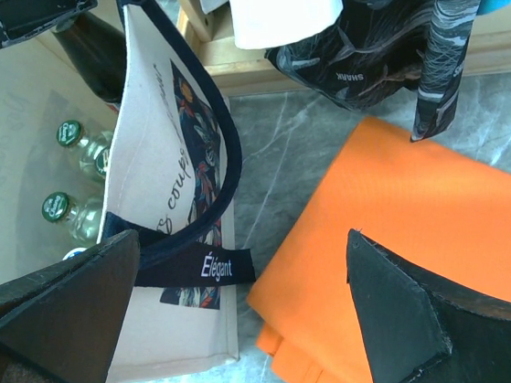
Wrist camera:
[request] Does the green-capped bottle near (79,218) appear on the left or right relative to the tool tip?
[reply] Left, judging by the image.
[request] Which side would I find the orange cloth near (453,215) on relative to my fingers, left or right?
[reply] Right!
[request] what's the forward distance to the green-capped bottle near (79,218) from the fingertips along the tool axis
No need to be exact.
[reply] Close to 0.11 m.
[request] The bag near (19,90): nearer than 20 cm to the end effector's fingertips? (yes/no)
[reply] No.
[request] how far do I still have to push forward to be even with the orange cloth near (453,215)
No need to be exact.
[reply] Approximately 0.13 m.
